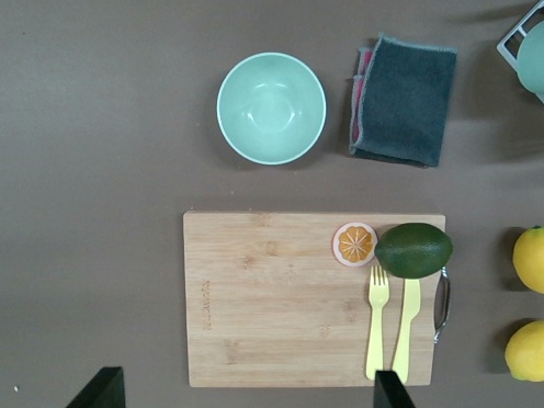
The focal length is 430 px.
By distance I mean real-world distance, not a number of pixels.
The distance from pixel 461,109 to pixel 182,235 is 0.385 meters.
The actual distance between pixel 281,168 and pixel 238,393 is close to 0.315 meters.
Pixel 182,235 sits 0.548 meters from the camera.
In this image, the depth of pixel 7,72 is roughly 0.522 meters.
